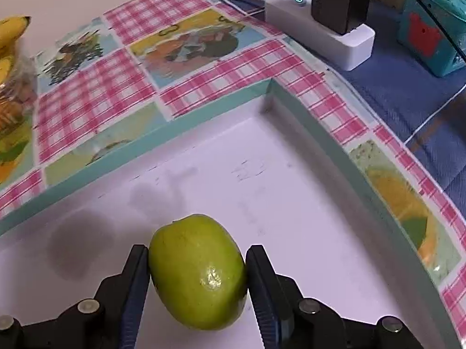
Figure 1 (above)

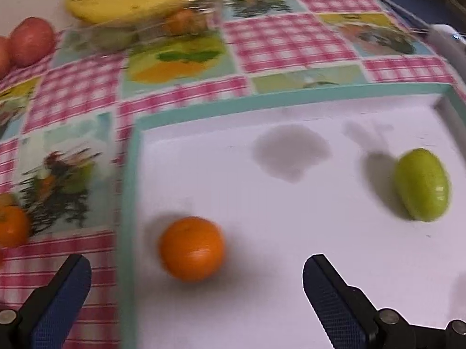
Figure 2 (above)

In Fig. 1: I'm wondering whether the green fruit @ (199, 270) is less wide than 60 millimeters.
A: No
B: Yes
B
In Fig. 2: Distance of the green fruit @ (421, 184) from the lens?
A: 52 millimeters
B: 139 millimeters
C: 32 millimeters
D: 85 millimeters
B
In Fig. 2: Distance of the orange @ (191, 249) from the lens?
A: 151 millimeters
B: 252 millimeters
A
